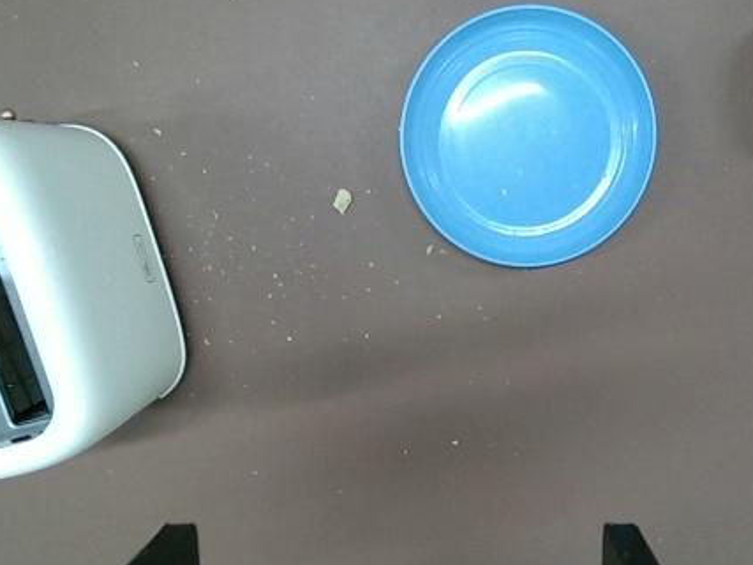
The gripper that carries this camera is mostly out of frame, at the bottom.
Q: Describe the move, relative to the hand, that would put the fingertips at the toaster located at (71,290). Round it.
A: Should be 9 inches left, 1 inch up and 10 inches forward.
